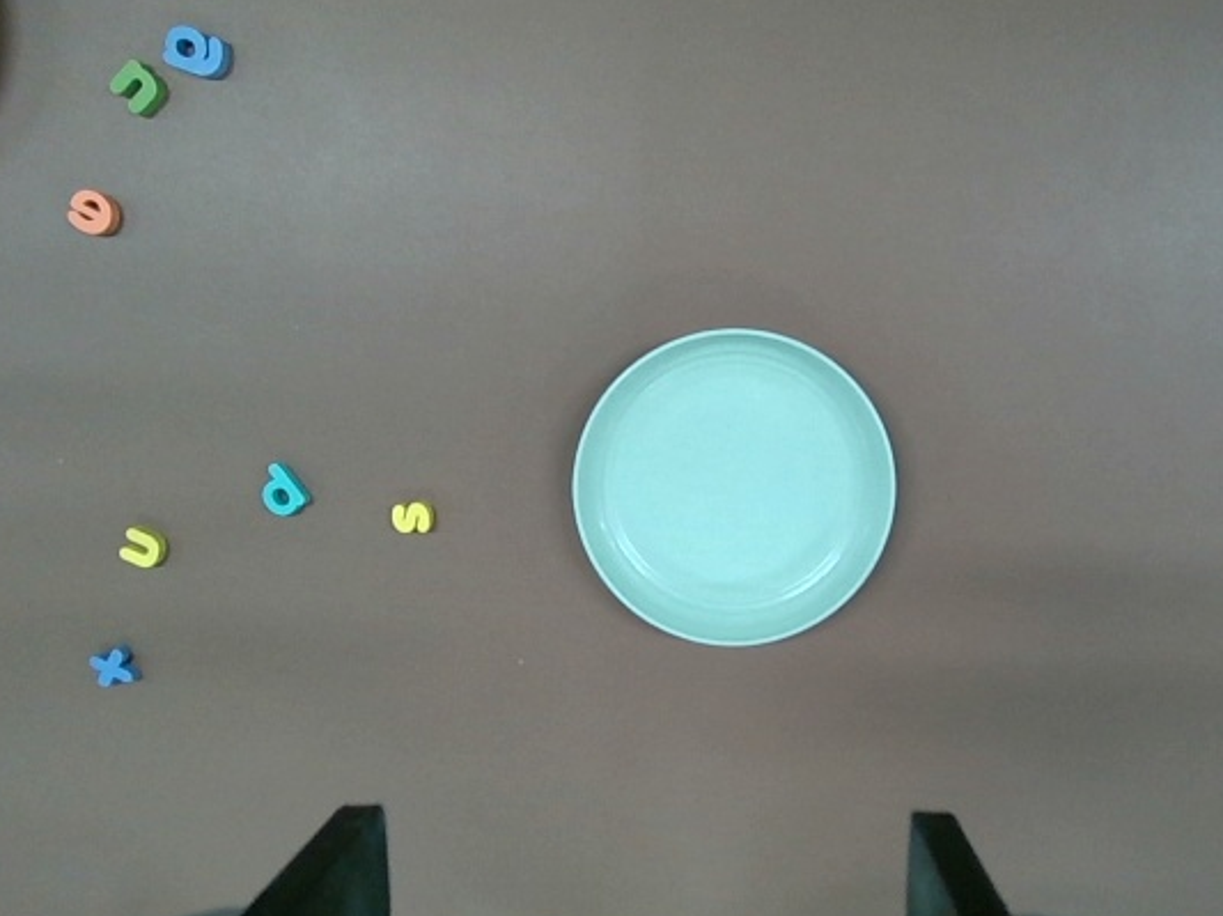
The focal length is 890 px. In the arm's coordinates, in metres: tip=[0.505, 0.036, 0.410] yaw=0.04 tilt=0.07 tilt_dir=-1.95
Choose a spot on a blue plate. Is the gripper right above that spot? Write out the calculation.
Blue plate: pixel (733, 480)
Going straight down, the gripper lands at: (709, 487)
Offset right in the picture ≈ 0.014 m
Offset up in the picture ≈ 0.004 m
Picture right, in the arm's axes = (cos(yaw), sin(yaw)) = (cos(0.04), sin(0.04)) = (0.999, 0.040)
Picture up, in the arm's axes = (-sin(yaw), cos(yaw)) = (-0.040, 0.999)
Move = offset right × picture right + offset up × picture up = 0.014 × (0.999, 0.040) + 0.004 × (-0.040, 0.999) = (0.014, 0.005) m
Goal = tip + move = (0.505, 0.036) + (0.014, 0.005) = (0.519, 0.041) m
Length of the move = √(0.014² + 0.005²) = 0.015 m
Lined up (within 0.02 m)? 0.015 < 0.02, so yes
